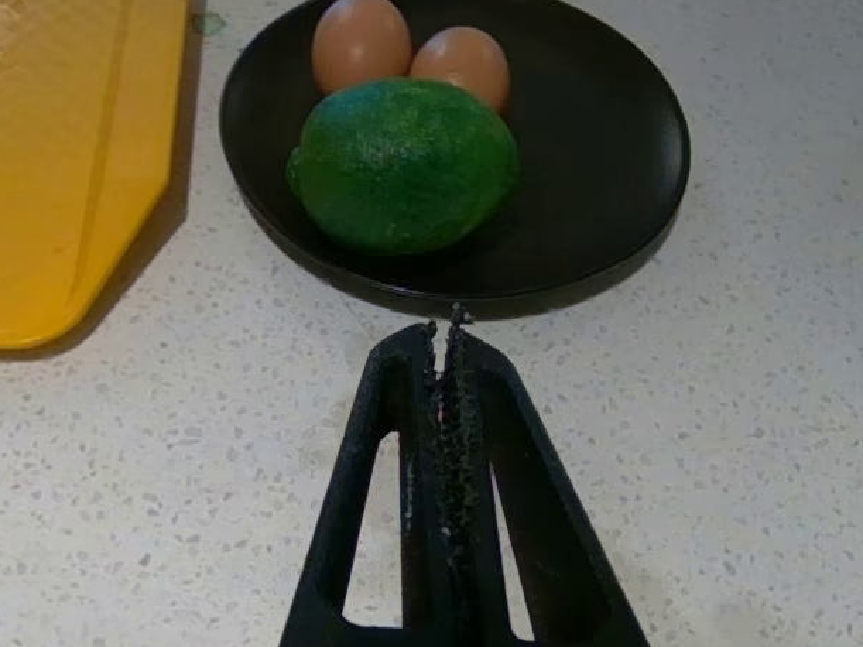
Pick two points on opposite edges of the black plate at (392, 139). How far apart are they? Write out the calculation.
Actual span ≈ 19.8 cm
Opposite edges: (222, 139), (688, 139)
Span in the image = 688 − 222 = 466 px
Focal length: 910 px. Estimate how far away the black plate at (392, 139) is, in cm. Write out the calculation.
Distance from the camera = focal length × actual span ÷ span in the image = 910 × 19.8 ÷ 466 = 38.7 cm
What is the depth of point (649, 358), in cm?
35.2
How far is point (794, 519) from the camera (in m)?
0.32
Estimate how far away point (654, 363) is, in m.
0.35
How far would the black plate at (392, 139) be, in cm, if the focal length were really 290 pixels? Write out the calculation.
Distance from the camera = focal length × actual span ÷ span in the image = 290 × 19.8 ÷ 466 = 12.3 cm
